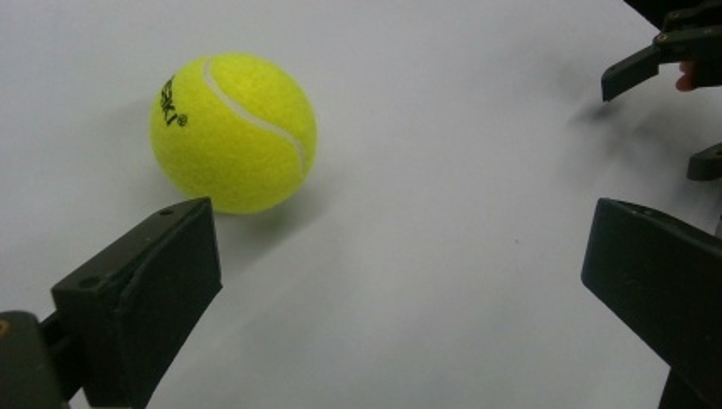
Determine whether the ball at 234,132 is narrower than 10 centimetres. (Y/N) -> Y.
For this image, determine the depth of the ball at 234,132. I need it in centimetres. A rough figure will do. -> 13 centimetres.
